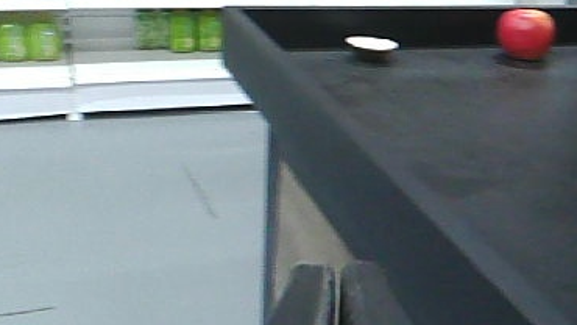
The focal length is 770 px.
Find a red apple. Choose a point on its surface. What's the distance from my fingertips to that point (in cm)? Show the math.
Where the fingertips would meet: pixel (335, 322), depth ≈ 12.0 cm
Red apple: pixel (524, 30), depth ≈ 131.9 cm
Forward = object depth - fingertip depth = 131.9 - 12.0 = 119.9 cm
Right of the fingertips ≈ 32.4 cm
Down from the fingertips ≈ -20.0 cm
Total distance = √(forward² + right² + down²) = √(119.9² + 32.4² + (-20.0)²) = 125.8 cm
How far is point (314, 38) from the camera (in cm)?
131.1
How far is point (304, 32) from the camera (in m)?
1.301
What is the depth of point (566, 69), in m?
1.328
